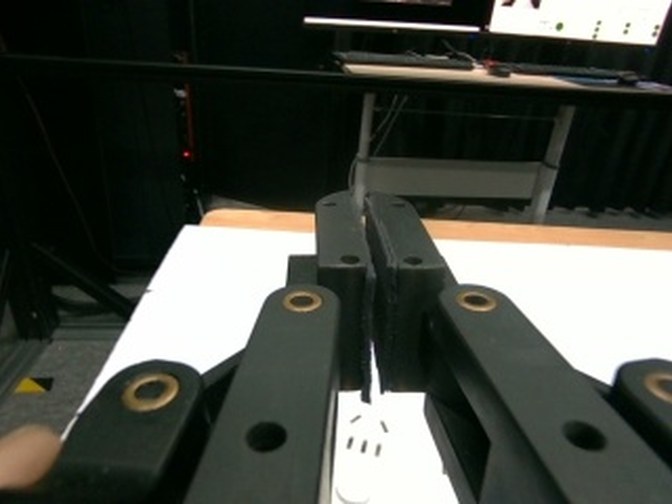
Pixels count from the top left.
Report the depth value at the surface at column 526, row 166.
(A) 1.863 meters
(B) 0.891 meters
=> A
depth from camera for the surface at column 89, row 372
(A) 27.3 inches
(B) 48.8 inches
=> B
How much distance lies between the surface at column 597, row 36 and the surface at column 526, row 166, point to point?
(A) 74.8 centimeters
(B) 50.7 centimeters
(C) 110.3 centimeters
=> B
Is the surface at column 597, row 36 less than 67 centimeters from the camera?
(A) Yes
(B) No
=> B
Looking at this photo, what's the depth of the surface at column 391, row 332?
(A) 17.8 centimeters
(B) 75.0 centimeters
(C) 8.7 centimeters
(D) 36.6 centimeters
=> C
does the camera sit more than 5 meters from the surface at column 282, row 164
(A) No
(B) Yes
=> A
